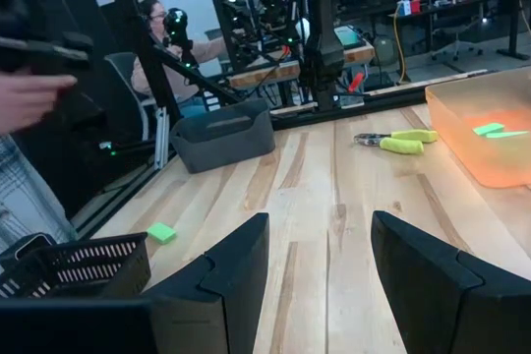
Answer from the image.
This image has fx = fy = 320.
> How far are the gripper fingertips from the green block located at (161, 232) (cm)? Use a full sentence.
The straight-line distance between the gripper tips and the green block located at (161, 232) is 38.0 centimeters.
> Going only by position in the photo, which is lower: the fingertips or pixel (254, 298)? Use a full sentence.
Pixel (254, 298) is lower in the photo.
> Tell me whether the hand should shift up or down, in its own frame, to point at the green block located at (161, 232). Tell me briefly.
You'd move down.
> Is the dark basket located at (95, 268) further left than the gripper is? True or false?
true
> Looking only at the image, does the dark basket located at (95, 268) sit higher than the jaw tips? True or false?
False.
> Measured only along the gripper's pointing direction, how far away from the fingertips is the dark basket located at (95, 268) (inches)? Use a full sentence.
The approach depth from the fingertips to the dark basket located at (95, 268) is about 8.3 inches.
